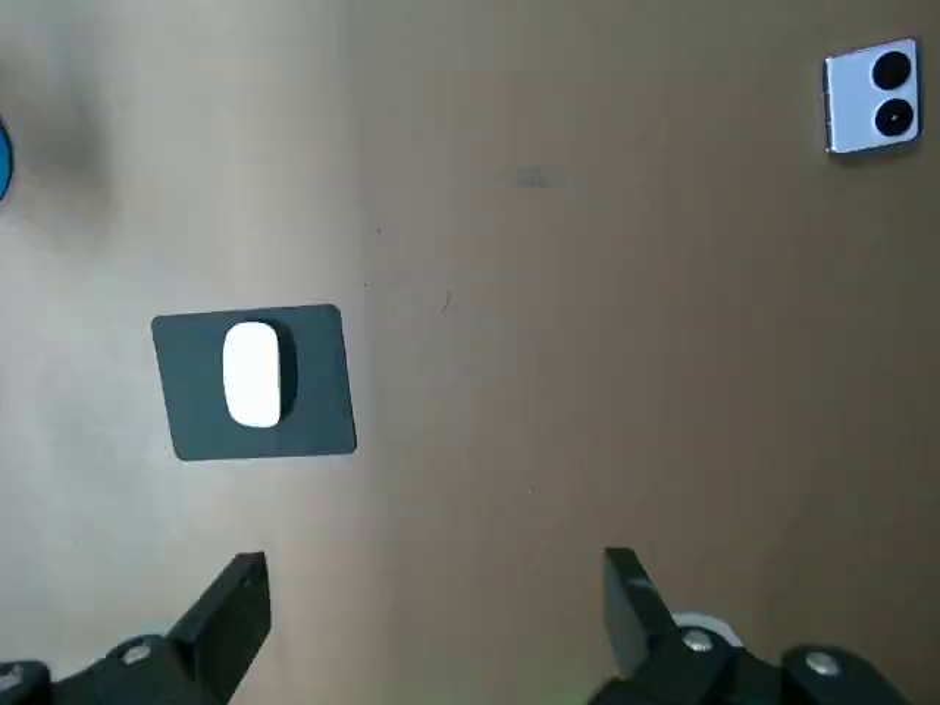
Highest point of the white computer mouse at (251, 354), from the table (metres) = 0.019
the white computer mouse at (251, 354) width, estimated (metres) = 0.061
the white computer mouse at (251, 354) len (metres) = 0.108
